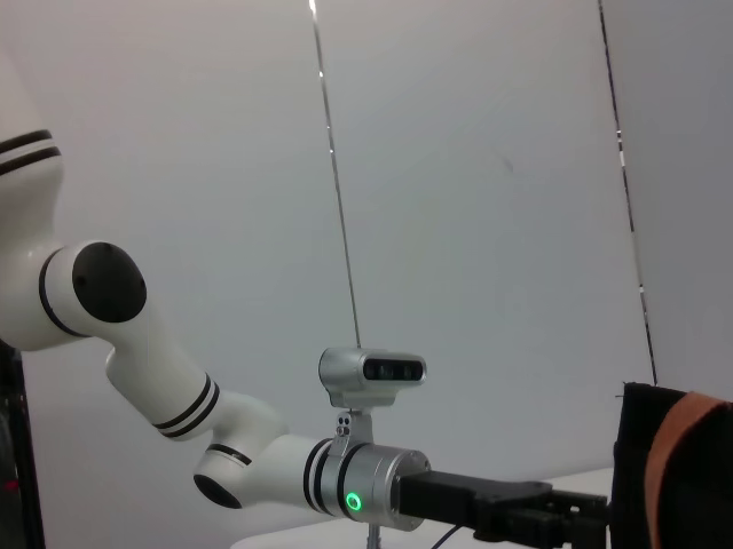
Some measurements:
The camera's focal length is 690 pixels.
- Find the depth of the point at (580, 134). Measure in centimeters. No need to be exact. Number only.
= 92
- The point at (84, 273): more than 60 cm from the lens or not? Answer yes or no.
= No.
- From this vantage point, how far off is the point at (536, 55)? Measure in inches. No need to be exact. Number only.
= 36
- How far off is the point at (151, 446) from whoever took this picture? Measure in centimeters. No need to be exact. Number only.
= 84
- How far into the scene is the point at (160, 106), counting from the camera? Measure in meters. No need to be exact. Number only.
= 0.85
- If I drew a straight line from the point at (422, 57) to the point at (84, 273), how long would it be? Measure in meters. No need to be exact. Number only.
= 0.56
